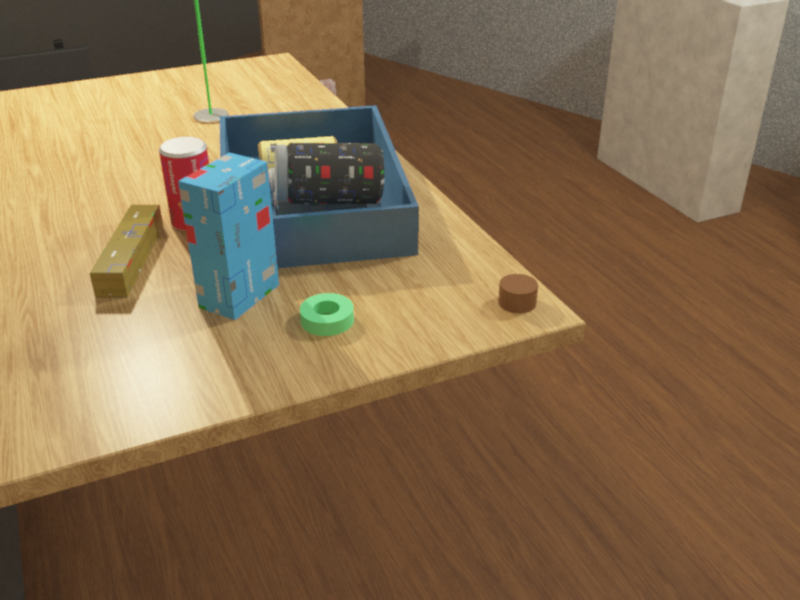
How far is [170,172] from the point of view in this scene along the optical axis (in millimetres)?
1194

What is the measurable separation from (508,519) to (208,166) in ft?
3.738

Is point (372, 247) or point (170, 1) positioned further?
point (170, 1)

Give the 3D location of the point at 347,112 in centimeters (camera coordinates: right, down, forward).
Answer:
(-8.8, -31.4, 144.9)

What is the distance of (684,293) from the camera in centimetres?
259.7

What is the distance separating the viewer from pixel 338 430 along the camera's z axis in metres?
2.092

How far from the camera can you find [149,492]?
1.924 m

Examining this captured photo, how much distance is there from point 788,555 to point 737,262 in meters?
1.204

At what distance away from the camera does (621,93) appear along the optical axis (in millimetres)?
3187

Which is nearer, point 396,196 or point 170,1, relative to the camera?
point 396,196

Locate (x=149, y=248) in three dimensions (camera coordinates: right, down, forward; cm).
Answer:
(-34.5, -7.1, 119.2)

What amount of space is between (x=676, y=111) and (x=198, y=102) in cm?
184.2

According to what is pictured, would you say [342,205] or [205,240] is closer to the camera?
[205,240]

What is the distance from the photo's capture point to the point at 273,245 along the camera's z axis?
108.7cm

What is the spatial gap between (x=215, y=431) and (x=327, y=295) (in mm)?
243

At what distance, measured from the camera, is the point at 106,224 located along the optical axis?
1.267 metres

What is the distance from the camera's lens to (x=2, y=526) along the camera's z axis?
5.336 feet

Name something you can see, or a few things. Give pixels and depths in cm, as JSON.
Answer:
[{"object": "box", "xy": [127, 251], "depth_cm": 112.6}, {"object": "cap", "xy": [518, 293], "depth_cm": 105.2}]
